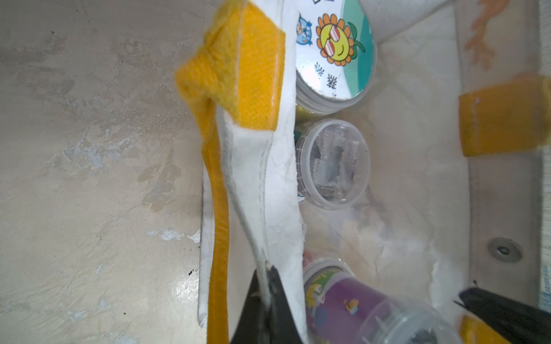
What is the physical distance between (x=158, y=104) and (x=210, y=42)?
0.221m

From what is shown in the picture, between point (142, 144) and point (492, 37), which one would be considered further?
point (142, 144)

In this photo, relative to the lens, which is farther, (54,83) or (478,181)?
(54,83)

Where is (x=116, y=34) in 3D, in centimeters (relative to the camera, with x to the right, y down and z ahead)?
(-18.0, -14.9, 22.9)

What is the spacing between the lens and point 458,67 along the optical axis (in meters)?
0.126

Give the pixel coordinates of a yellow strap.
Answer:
(217, 208)

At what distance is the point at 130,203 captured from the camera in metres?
0.229

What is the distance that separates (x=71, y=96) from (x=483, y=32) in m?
0.358

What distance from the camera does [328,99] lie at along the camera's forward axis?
0.134 metres

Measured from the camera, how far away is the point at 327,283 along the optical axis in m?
0.153

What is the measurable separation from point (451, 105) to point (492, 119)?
2.4cm

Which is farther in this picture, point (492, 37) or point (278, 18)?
point (492, 37)

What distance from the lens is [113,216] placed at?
223mm

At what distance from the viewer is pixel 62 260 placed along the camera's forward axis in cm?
20.6

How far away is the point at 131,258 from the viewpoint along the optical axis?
228 mm

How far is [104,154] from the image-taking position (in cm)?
22.2

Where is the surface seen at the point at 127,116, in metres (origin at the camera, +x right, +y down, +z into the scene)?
(-0.168, -0.058, 0.231)

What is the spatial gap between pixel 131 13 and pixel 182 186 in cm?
20.8
